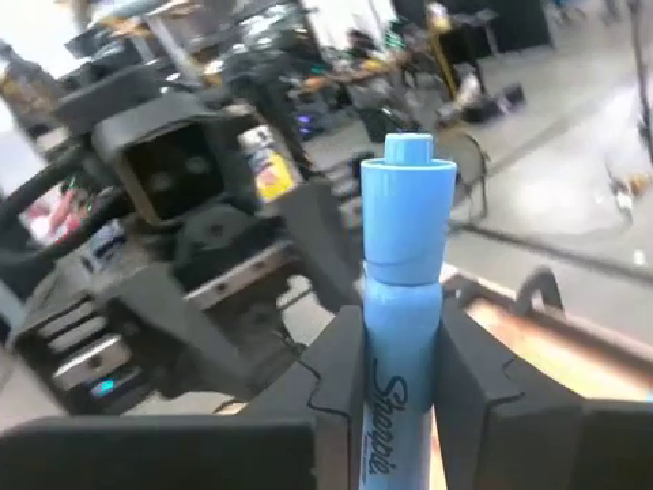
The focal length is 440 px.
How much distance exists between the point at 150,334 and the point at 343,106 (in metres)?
6.259

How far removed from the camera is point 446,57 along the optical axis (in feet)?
14.767

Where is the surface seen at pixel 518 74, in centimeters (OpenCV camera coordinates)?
(234.6, -207.3, 523.6)

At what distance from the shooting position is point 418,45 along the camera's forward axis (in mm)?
4771

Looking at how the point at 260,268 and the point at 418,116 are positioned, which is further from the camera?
the point at 418,116

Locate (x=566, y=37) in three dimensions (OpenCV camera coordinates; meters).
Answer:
(3.202, -2.761, 5.689)

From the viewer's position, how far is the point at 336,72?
5808 mm

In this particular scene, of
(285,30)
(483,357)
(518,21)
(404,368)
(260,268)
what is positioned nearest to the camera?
(483,357)

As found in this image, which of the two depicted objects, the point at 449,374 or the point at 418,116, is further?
the point at 418,116

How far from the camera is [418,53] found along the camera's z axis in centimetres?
489.5

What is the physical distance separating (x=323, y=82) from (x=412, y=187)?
6.305 m

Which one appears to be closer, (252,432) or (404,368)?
(252,432)

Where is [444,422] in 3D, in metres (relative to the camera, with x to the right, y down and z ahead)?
(0.022, 0.033, 0.081)

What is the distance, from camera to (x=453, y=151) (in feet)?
8.896

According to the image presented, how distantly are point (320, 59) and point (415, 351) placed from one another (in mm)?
6217

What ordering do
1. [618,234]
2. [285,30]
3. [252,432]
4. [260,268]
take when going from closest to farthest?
[252,432] → [260,268] → [618,234] → [285,30]

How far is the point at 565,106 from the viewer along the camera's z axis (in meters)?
3.756

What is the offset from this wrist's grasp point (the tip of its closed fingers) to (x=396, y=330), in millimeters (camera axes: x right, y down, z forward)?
(-1, -1, -16)

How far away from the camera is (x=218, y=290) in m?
0.207

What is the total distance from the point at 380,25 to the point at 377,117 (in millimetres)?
1111

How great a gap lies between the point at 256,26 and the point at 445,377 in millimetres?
6420

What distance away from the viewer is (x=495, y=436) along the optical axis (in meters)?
0.060

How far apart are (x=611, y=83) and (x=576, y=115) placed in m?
0.612

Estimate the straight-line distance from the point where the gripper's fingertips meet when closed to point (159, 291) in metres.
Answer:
0.113

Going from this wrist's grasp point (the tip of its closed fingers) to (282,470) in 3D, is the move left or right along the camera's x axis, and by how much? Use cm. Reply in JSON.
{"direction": "left", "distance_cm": 2.0}

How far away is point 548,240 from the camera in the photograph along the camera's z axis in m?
2.289

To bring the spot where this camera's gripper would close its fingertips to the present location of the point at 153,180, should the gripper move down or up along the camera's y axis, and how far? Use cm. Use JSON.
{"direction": "up", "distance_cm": 5.0}
